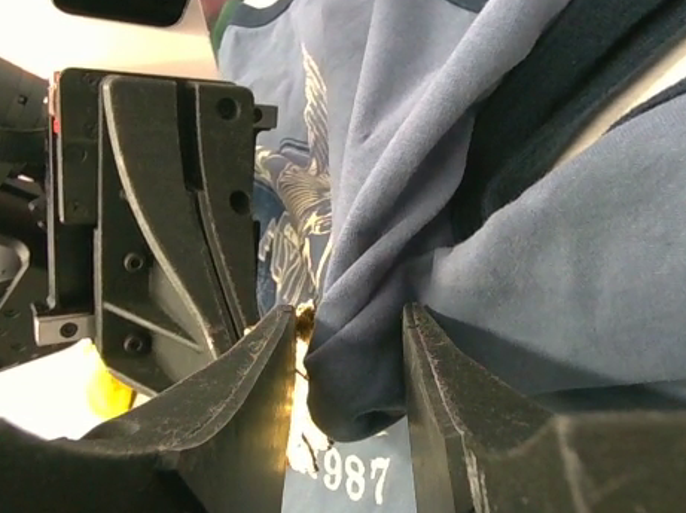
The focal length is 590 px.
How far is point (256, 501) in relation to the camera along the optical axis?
98 mm

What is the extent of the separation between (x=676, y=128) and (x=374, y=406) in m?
0.095

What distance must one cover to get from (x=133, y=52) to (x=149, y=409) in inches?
6.12

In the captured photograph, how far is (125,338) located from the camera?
8.23 inches

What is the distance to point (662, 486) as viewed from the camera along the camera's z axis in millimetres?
31

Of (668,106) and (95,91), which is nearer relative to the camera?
(668,106)

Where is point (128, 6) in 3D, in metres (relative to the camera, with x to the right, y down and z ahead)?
(-0.073, -0.085, 0.199)

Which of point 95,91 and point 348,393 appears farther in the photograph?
point 95,91

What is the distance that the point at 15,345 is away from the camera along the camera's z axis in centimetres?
30.4

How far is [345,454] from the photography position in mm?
229

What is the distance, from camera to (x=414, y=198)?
0.155 m

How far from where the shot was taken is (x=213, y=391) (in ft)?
0.301

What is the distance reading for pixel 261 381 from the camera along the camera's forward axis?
101 millimetres

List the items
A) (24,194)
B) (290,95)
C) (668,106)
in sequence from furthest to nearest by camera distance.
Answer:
(290,95) → (24,194) → (668,106)

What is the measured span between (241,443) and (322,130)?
0.219 m

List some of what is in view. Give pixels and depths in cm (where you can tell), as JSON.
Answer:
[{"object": "clothing", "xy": [384, 344], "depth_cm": 14.8}, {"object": "brooch", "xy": [304, 317]}]

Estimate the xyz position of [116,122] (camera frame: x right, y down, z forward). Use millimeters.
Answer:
(-71, -42, 185)

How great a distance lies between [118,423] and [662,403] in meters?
0.104
